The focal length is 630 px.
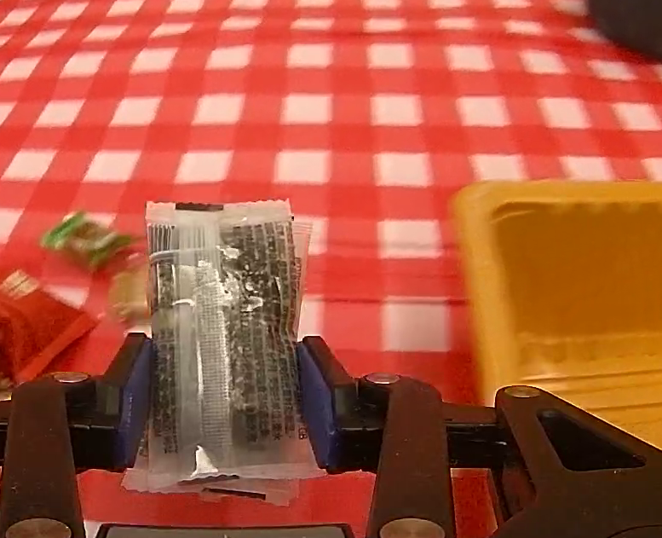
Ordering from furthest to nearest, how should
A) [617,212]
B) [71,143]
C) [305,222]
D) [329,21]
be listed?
[329,21], [71,143], [305,222], [617,212]

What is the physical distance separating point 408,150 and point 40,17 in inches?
14.29

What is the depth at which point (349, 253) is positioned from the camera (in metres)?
0.300

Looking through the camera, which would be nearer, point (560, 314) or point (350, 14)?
point (560, 314)

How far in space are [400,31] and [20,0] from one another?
37.0 centimetres

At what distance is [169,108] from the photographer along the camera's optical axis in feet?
1.259

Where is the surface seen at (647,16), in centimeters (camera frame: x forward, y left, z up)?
(40.0, -24.0, 17.3)

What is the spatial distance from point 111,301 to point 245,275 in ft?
0.453

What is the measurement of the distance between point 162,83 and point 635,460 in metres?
0.391

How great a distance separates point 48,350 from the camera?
0.249 metres

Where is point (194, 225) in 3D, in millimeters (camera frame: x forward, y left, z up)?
(160, 35, 11)

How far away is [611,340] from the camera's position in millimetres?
264

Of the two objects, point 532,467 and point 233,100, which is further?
point 233,100

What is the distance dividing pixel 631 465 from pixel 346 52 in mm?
384

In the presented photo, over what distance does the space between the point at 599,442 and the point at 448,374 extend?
7.00 inches

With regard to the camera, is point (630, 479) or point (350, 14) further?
point (350, 14)

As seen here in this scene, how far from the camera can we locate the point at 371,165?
0.344 m

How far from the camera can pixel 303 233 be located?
299 millimetres

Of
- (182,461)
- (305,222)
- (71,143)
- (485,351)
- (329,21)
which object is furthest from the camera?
(329,21)

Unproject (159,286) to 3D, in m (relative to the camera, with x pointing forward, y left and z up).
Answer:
(0.150, 0.041, -0.004)

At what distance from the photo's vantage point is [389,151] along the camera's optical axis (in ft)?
1.161

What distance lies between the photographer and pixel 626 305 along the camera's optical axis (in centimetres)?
25.7

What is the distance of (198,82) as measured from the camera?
400 millimetres
